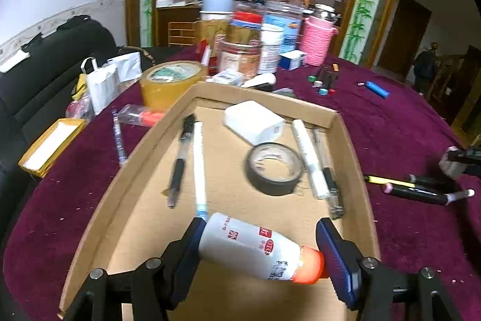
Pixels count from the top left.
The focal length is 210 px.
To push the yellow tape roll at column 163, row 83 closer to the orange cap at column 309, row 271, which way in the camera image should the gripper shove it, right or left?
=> right
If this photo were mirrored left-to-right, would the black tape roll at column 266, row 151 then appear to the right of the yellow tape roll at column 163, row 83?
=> no
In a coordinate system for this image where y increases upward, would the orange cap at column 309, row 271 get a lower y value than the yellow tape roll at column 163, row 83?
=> yes
